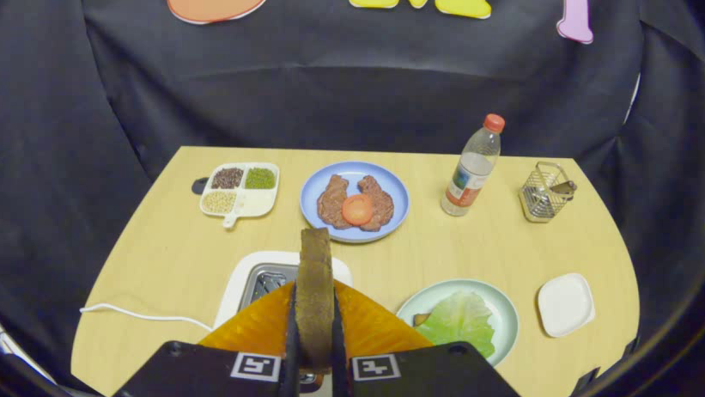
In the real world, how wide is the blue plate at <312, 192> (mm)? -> 204 millimeters.
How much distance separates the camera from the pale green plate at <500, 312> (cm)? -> 28.6 centimeters.
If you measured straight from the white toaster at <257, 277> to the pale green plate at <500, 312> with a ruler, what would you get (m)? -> 0.361 meters.
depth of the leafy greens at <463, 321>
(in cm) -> 28.3 centimeters.
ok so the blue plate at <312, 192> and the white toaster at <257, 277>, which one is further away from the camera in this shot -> The blue plate.
